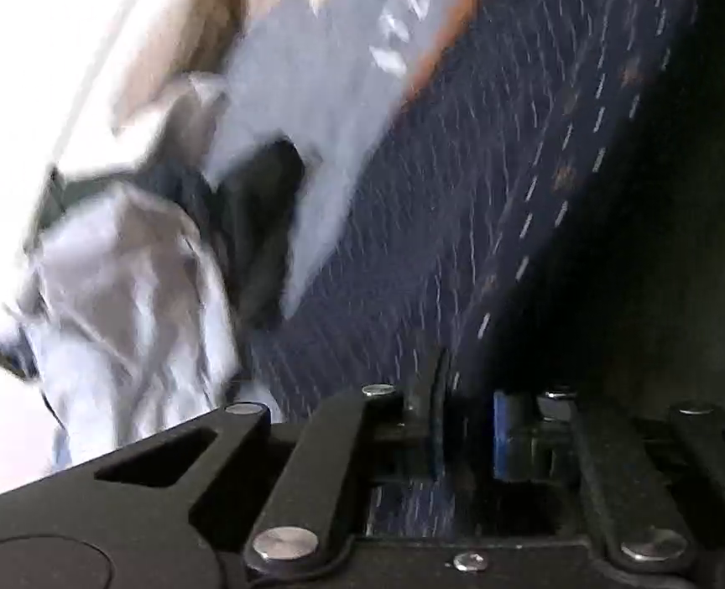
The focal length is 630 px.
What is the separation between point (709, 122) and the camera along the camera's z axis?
0.587ft

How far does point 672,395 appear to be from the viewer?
16.8cm

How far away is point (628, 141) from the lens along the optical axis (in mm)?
129

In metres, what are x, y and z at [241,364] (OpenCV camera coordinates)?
(-0.094, 0.055, 0.479)

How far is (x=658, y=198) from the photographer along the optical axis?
192 millimetres

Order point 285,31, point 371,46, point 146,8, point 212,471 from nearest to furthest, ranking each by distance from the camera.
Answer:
point 212,471 < point 371,46 < point 285,31 < point 146,8

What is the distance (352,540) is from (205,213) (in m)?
0.506

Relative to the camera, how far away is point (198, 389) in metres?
0.488

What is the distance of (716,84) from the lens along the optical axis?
0.590ft

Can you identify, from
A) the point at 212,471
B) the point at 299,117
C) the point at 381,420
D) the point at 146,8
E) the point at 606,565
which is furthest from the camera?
the point at 146,8

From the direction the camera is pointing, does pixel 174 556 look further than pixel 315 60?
No

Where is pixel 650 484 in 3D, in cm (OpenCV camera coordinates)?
(3.5, 2.5, 7.1)

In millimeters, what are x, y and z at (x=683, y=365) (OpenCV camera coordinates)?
(93, 23, 168)

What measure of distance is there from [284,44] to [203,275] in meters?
0.494

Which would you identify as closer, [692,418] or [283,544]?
[283,544]

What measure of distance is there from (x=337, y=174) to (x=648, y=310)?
0.320 m

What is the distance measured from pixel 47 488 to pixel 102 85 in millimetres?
1740

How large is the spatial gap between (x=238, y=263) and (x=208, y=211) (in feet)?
0.219

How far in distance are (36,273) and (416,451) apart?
46.4 centimetres

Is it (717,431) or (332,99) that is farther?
(332,99)

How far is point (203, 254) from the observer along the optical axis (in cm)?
52.3

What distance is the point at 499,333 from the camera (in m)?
0.140

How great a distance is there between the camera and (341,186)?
451 mm
